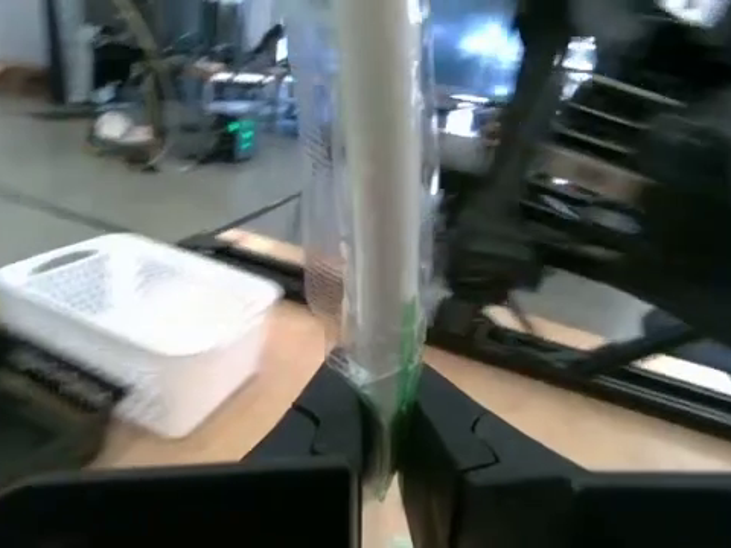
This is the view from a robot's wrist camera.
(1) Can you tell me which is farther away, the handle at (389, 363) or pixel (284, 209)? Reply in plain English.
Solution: Pixel (284, 209) lies farther out.
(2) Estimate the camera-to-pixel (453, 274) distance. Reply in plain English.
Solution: Close to 570 mm.
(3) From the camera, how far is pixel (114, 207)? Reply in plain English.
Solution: Roughly 3120 mm.
